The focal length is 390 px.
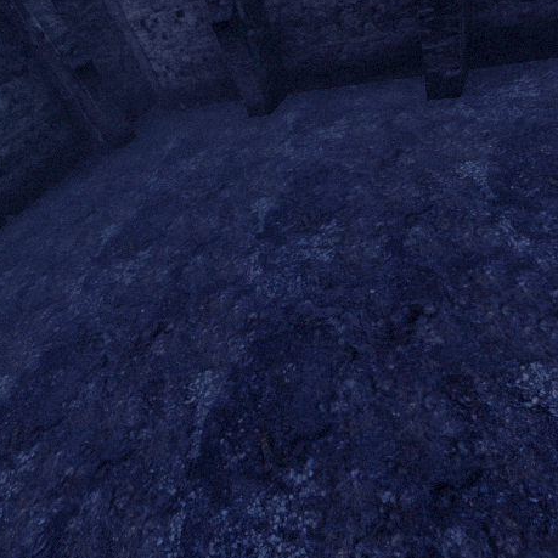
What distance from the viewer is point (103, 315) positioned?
238 inches

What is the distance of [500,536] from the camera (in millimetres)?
2870

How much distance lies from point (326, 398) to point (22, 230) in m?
8.74

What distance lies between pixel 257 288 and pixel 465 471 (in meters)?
3.10

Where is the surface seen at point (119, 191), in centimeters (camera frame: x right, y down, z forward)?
(-370, -208, 899)

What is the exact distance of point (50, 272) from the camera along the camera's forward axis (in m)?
7.45

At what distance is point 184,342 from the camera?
511 cm

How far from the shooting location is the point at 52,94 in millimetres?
10209

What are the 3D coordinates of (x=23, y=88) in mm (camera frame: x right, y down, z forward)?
(-6488, -4888, 9616)

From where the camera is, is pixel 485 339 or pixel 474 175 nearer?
pixel 485 339

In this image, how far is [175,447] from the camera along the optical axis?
417 cm

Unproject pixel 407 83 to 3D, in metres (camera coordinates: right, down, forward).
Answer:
(2.79, -4.24, 8.00)

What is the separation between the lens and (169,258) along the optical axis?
6488 mm

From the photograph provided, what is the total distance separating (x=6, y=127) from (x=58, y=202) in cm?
223

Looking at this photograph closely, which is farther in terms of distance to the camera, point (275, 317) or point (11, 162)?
point (11, 162)

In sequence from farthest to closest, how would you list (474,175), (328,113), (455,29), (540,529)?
(328,113) → (455,29) → (474,175) → (540,529)

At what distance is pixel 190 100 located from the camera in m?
11.4

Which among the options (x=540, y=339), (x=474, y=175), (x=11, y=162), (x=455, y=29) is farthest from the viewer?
(x=11, y=162)

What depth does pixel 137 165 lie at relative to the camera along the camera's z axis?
970 cm

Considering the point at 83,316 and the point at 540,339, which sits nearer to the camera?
the point at 540,339

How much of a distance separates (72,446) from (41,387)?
4.13 feet

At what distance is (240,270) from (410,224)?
2471 mm

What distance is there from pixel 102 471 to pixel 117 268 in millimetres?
3486
